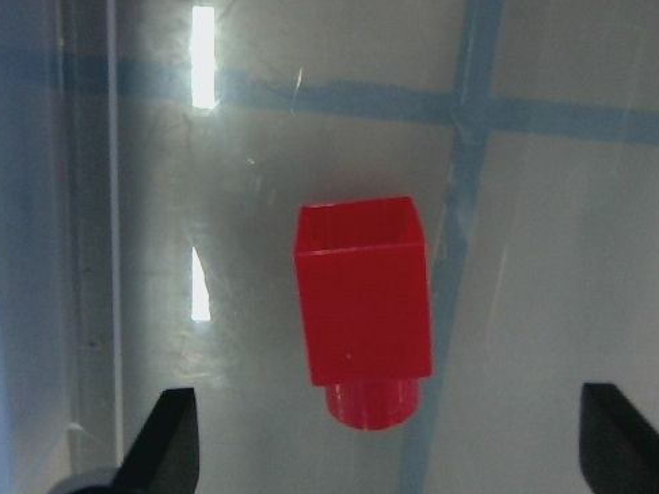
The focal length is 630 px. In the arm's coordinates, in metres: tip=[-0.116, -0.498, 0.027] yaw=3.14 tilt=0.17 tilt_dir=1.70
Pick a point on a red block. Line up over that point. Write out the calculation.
Red block: at (362, 314)
Where the gripper would land: (384, 399)
Gap right in the image ≈ -0.006 m
Gap up in the image ≈ 0.027 m
Image right, in the arm's axes = (cos(yaw), sin(yaw)) = (cos(3.14), sin(3.14)) = (-1.000, 0.002)
Image up, in the arm's axes = (-sin(yaw), cos(yaw)) = (-0.002, -1.000)
Move = gap right · image right + gap up · image up = -0.006 · (-1.000, 0.002) + 0.027 · (-0.002, -1.000) = (0.006, -0.027) m
New position = tip + move = (-0.116, -0.498) + (0.006, -0.027) = (-0.110, -0.525) m
Distance to move = √(0.006² + (-0.027)²) = 0.028 m
Lined up already (within 0.02 m)? 0.028 ≥ 0.02, so no
